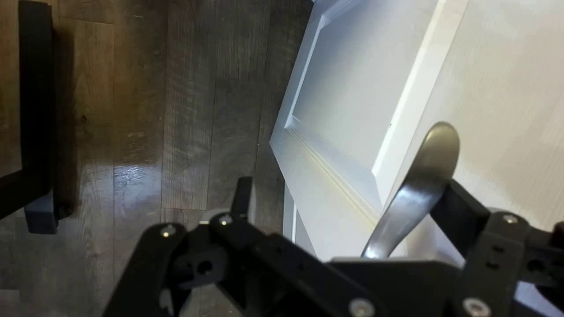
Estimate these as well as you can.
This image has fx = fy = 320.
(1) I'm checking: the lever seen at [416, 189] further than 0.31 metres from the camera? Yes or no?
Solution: No.
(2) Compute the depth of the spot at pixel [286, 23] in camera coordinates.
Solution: Roughly 1.017 metres from the viewpoint.
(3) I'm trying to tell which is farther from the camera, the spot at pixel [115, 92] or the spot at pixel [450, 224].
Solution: The more distant is the spot at pixel [115, 92].
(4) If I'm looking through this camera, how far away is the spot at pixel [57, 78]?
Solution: Depth: 0.980 metres.
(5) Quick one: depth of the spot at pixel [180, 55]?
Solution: 1.004 metres or so.
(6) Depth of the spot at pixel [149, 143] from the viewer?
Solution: Around 1.056 metres.
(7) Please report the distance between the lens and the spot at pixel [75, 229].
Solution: The spot at pixel [75, 229] sits about 1.091 metres away.
